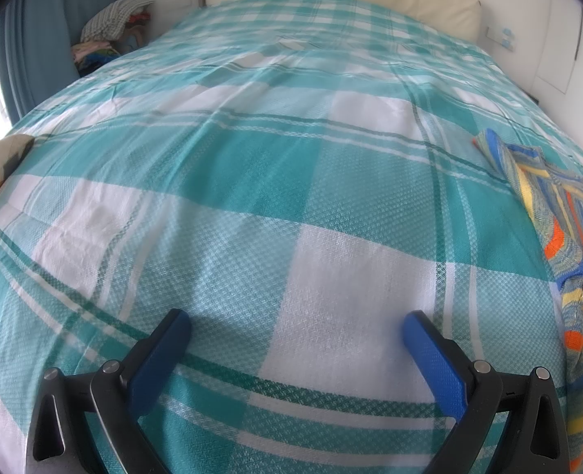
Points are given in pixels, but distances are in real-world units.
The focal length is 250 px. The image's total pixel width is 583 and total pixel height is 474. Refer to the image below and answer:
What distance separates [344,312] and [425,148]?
138mm

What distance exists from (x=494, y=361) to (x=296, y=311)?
0.299 feet

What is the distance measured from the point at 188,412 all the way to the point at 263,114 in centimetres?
19.4

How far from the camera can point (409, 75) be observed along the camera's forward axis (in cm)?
29.3

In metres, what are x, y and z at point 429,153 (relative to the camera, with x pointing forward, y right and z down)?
(0.154, 0.098, -0.060)

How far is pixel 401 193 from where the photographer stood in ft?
0.421

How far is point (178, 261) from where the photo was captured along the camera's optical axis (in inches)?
3.97

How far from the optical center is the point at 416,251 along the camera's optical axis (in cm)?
10.7

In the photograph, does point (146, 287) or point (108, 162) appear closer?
point (146, 287)

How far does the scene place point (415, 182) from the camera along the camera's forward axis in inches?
5.28

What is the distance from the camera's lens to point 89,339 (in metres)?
0.075

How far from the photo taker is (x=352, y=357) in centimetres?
7.9

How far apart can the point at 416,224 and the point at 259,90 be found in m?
0.196

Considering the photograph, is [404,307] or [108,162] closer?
[404,307]

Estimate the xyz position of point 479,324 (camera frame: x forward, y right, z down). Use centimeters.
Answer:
(8.4, 8.2, 3.8)

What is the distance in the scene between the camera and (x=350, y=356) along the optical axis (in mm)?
80

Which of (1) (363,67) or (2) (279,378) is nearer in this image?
(2) (279,378)
